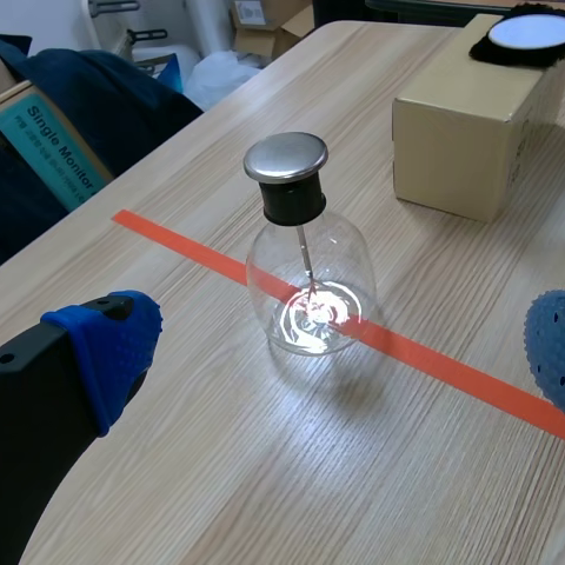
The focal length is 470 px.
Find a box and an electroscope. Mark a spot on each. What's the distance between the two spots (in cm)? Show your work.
Box: at (457, 131), depth ≈ 36.6 cm
Electroscope: at (310, 284), depth ≈ 31.3 cm
Gap in the image plane ≈ 17.0 cm
Depth gap = 36.6 − 31.3 = 5.3 cm
Distance = √(gap in the image plane² + depth gap²) = √(17.0² + 5.3²) = 17.8 cm
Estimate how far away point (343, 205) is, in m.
0.465
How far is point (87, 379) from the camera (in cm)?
8.7
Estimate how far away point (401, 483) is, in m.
0.286
